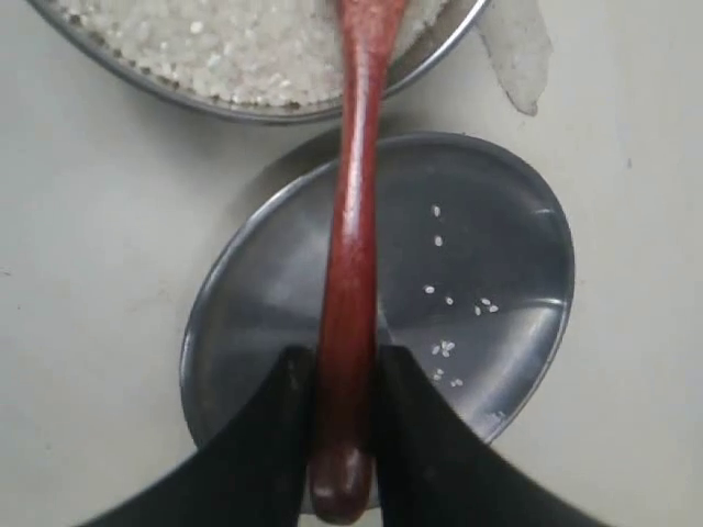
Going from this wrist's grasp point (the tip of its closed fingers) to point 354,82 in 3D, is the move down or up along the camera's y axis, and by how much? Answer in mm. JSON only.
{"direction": "up", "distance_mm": 66}

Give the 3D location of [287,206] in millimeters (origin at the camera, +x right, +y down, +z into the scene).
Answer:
(-25, -13, 211)

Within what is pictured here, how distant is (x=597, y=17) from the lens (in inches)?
9.72

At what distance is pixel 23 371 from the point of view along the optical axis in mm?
206

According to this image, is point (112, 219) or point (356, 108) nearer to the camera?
point (356, 108)

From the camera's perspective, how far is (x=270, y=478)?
0.070 metres

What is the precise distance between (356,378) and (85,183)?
0.133m

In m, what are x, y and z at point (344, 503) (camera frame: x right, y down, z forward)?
(-0.001, 0.049, 0.103)

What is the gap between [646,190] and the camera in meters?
0.304

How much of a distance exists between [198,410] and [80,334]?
0.056 meters

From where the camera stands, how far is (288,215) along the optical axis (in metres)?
0.215

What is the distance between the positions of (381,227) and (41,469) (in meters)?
0.174

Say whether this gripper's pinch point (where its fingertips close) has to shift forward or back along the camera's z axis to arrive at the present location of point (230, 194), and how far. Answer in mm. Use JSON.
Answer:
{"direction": "forward", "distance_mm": 91}

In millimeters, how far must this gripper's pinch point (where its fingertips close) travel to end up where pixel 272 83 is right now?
79

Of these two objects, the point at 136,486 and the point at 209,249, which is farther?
the point at 136,486

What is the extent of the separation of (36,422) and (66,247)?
76 millimetres

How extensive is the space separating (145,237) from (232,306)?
0.143ft

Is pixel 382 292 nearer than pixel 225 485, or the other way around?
pixel 225 485

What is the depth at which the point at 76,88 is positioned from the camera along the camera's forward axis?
177 millimetres

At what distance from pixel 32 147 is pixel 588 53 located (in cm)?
23.3

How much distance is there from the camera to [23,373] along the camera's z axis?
0.207 meters

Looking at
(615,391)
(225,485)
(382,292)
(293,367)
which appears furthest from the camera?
(615,391)

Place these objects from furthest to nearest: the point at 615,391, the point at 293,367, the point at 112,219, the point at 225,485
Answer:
the point at 615,391, the point at 112,219, the point at 293,367, the point at 225,485

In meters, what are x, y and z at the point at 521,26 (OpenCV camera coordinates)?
(0.073, -0.092, 0.234)

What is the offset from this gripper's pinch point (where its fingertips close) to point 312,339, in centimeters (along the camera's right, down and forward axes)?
(-1.7, 1.4, 13.3)

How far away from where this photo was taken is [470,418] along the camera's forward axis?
12.18 inches

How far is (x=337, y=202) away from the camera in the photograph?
0.381 ft
